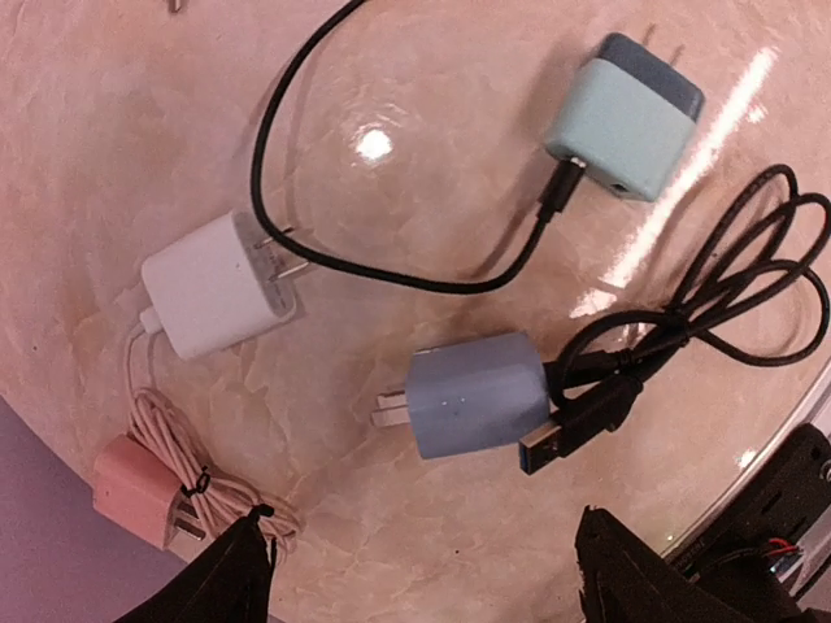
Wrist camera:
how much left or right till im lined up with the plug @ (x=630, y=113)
Something like 6.5 centimetres to the right.
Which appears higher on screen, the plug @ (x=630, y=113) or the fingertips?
In the frame, the plug @ (x=630, y=113) appears higher than the fingertips.
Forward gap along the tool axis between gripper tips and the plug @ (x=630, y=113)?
The plug @ (x=630, y=113) is 7.5 centimetres ahead.
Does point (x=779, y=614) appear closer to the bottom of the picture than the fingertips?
Yes.
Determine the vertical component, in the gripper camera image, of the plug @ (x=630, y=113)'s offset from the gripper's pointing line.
Looks like 8.8 centimetres up.
